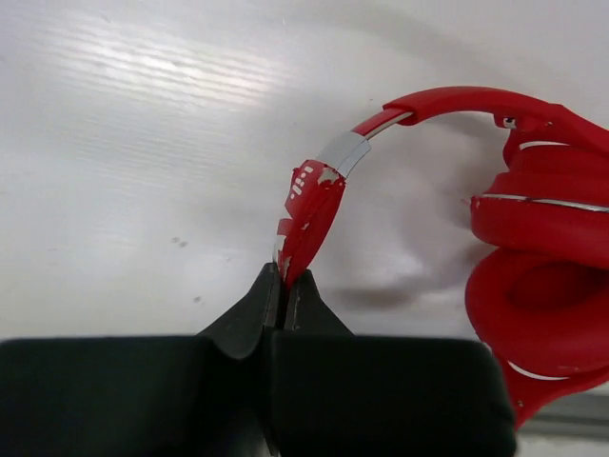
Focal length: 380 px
### Not the pixel distance, the real one: how far is the spot at pixel column 420, row 129 from the spot at pixel column 458, row 105? Roughly is fine. Tell me briefly.
Around 0.10 m, point to point.

### How much farther from the camera is the spot at pixel column 433, row 264 than the spot at pixel column 369, row 69? Roughly is fine. Tell me briefly.
Around 0.04 m deeper.

### Camera distance of the spot at pixel column 540, row 243? Roughly is fine. Answer in a sentence.
I'd say 0.15 m.

### i need the depth for the spot at pixel column 595, row 319
Roughly is fine. Tell me briefly.
Approximately 0.15 m.

### Where along the depth axis is the spot at pixel column 458, row 105, counting from the camera? Roughly is fine. Tell me briefly.
0.12 m.

### Does the spot at pixel column 484, row 97 fall at a range of less than 0.2 m from the camera?
Yes.

